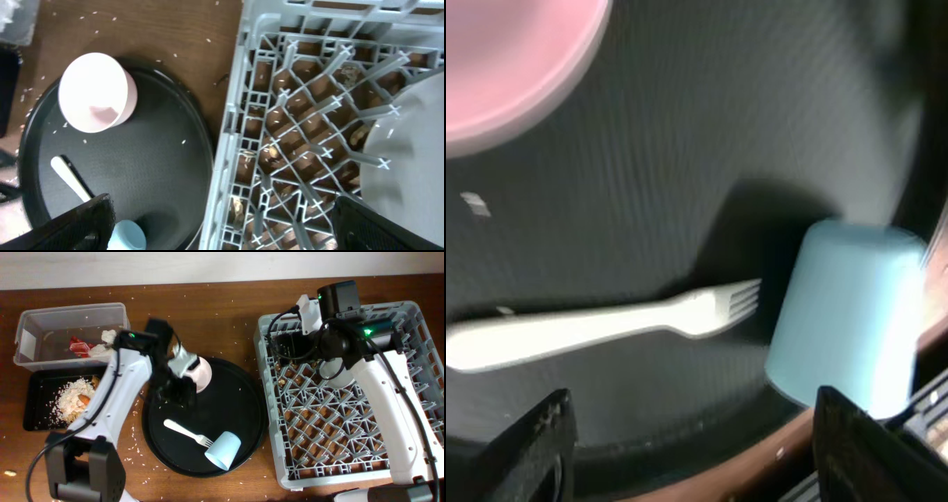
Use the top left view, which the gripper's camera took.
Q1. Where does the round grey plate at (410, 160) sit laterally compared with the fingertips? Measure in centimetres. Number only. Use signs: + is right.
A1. 20.3

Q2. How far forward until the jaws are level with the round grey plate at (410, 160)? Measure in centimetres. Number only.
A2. 13.1

